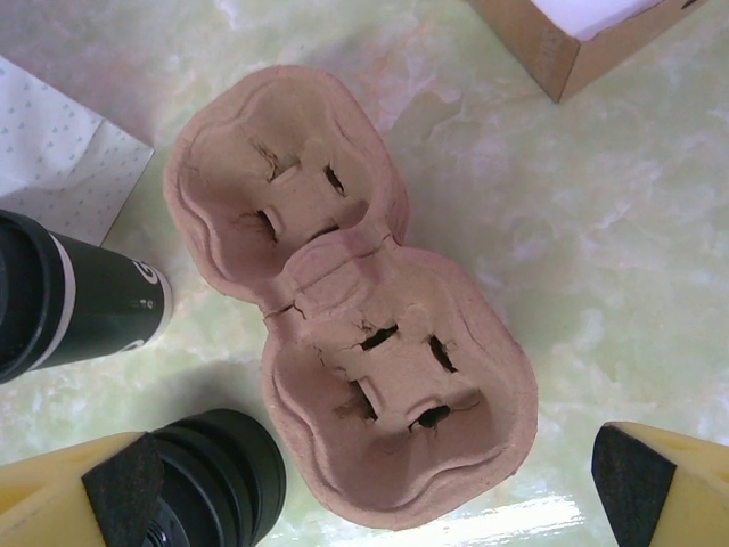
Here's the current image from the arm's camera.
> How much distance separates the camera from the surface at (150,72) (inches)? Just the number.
13.5
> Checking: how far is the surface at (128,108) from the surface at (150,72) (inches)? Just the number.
1.3
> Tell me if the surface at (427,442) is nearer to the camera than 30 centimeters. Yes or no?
yes
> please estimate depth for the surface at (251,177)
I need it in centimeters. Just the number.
25.1
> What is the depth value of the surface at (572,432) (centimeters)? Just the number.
24.7
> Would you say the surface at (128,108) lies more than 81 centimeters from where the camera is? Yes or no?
no
